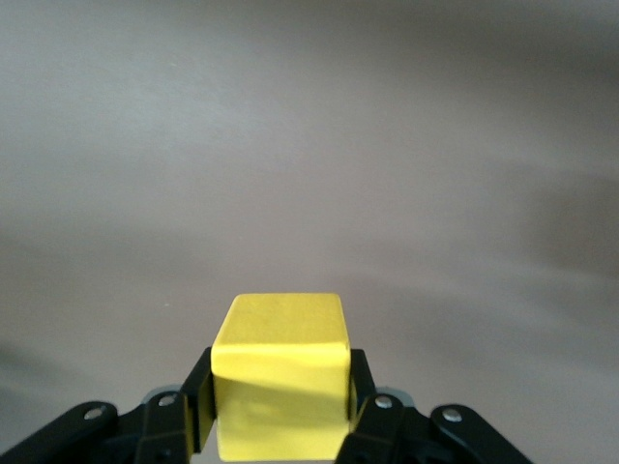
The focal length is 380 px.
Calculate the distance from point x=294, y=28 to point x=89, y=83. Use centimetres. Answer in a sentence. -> Measured in 3D, the distance from point x=294, y=28 to point x=89, y=83 is 22.0 cm.
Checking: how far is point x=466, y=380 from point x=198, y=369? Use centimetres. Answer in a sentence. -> The direct distance between point x=466, y=380 and point x=198, y=369 works out to 37.0 cm.
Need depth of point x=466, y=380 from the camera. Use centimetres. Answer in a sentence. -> From the viewpoint of this photo, point x=466, y=380 is 41.6 cm away.
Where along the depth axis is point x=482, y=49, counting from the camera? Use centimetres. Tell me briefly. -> The camera's distance to point x=482, y=49 comes out to 36.3 cm.
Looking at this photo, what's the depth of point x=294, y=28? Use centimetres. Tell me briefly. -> Point x=294, y=28 appears at a camera distance of 36.8 cm.
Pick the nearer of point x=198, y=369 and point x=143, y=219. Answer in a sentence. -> Out of point x=198, y=369 and point x=143, y=219, closest to the camera is point x=198, y=369.
